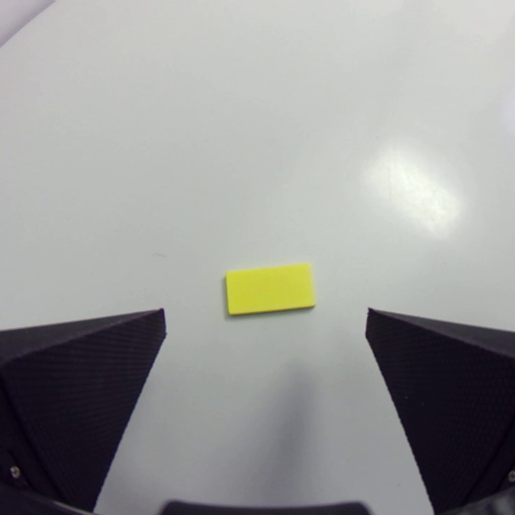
<question>How wide does the hand have to open to take the single yellow brick? In centimeters, please. A rough figure will do. Just the number.</question>
<answer>2</answer>
<question>Looking at this photo, what's the depth of the single yellow brick? In centimeters, please. A rough figure will do. Just the number.</question>
<answer>16</answer>
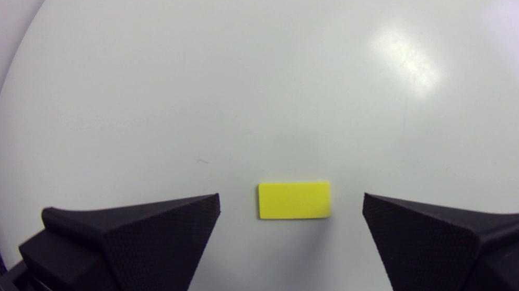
<question>Looking at this photo, what's the depth of the yellow brick? In centimeters, please. A rough figure will do. Just the number.</question>
<answer>14</answer>
